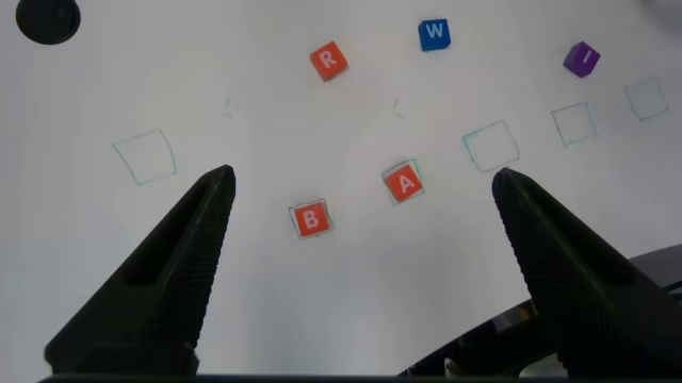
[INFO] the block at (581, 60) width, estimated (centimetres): 3.4
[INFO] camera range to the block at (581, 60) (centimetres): 40.9
